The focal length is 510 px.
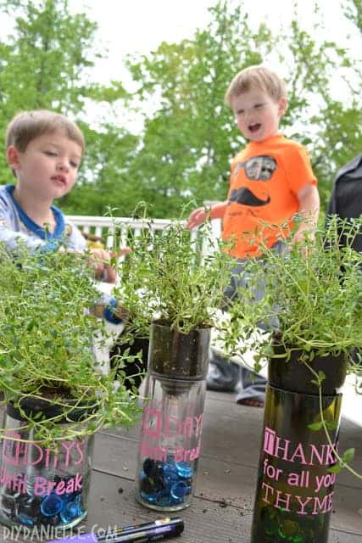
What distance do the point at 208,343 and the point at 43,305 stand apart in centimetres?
22

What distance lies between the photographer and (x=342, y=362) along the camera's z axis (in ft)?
1.84

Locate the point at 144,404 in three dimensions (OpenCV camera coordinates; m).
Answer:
(-0.05, 0.17, 0.67)

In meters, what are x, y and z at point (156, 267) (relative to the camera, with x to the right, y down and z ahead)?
(-0.03, 0.00, 0.62)

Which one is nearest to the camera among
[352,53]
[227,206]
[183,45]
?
[227,206]

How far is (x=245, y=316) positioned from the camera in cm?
57

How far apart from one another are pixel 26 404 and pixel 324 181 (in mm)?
6842

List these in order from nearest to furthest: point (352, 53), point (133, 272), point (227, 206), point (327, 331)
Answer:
point (327, 331)
point (133, 272)
point (227, 206)
point (352, 53)

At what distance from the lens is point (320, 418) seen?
555mm

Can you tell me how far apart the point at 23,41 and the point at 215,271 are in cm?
739

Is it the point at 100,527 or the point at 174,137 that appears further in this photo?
the point at 174,137

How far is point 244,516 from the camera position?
26.6 inches

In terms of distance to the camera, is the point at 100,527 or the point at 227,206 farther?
the point at 227,206

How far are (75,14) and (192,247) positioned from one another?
25.2ft

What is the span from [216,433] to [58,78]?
6.71 meters

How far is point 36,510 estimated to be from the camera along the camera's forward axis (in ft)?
1.85

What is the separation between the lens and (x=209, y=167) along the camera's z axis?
6.52m

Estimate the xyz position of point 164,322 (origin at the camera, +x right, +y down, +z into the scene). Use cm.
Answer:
(-2, 7, 66)

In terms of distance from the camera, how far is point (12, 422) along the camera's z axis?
22.8 inches

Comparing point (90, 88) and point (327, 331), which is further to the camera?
point (90, 88)

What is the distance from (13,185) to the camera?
1.63 metres

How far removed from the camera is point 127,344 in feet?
3.03

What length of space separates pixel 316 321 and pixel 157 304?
0.71 ft
